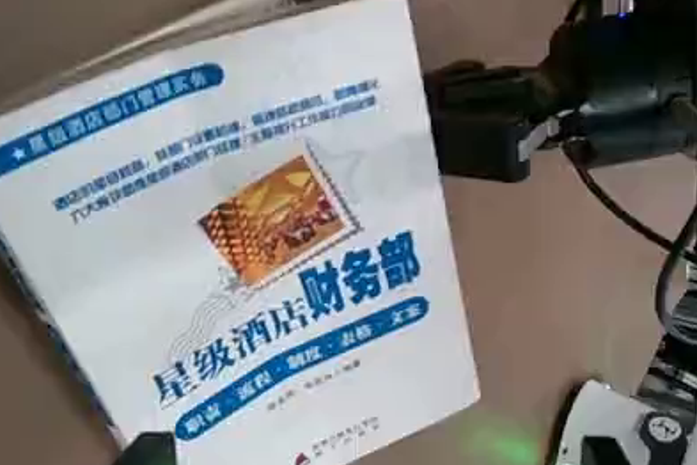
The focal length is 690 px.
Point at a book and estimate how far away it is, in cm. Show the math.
Location: (213, 203)
Endpoints: (63, 351), (430, 134)
Span in pixels = sqrt((430 - 63)^2 + (351 - 134)^2) = 426 px
Real span: about 17.4 cm
Distance from the camera = focal length * real span / span in pixels = 690 * 17.4 / 426 = 28.2 cm
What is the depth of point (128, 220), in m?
0.256
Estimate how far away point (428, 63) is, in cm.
45.6
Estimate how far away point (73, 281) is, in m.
0.248
